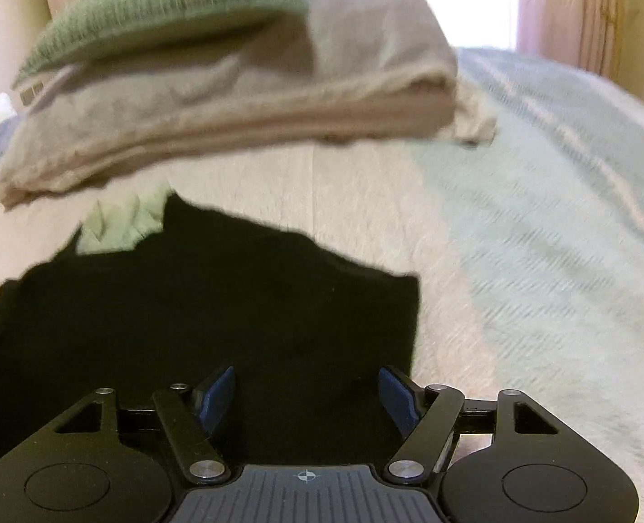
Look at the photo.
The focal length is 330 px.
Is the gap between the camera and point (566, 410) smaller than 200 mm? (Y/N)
Y
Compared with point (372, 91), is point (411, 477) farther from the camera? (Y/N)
N
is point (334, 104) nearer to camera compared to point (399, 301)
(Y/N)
N
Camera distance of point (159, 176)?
In camera coordinates, point (159, 176) has a depth of 313 mm.
